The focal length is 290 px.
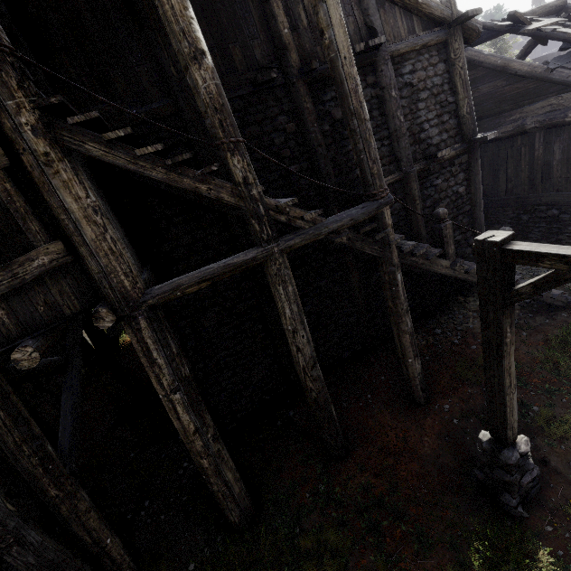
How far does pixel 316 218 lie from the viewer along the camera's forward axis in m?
5.08

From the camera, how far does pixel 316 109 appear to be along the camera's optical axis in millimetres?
6854

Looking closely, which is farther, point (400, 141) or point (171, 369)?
point (400, 141)

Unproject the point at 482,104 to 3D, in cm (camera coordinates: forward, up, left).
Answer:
(1082, 680, -738)

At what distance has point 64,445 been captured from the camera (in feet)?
16.7

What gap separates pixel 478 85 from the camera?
419 inches

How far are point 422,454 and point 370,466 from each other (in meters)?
1.12

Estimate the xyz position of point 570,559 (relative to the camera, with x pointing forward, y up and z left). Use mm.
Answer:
(4194, -3995, -4155)

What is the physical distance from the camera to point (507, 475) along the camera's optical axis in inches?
183

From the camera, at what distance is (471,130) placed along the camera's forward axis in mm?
8270

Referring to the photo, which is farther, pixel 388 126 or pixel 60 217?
pixel 388 126

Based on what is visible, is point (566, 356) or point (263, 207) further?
point (566, 356)

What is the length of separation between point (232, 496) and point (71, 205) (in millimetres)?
5650

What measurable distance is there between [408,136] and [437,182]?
158 cm

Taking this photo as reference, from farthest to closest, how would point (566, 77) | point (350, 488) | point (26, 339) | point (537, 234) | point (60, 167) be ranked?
1. point (537, 234)
2. point (566, 77)
3. point (350, 488)
4. point (26, 339)
5. point (60, 167)

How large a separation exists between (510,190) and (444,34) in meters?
6.21

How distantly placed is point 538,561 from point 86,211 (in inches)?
317

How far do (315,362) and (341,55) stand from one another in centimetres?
528

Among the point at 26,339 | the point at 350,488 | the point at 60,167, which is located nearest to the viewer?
the point at 60,167

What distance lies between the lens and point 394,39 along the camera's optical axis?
713 cm

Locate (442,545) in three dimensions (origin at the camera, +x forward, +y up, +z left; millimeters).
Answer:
(4715, -4248, -2566)

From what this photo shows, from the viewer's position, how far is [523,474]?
186 inches

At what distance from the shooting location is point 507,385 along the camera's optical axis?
4139 millimetres
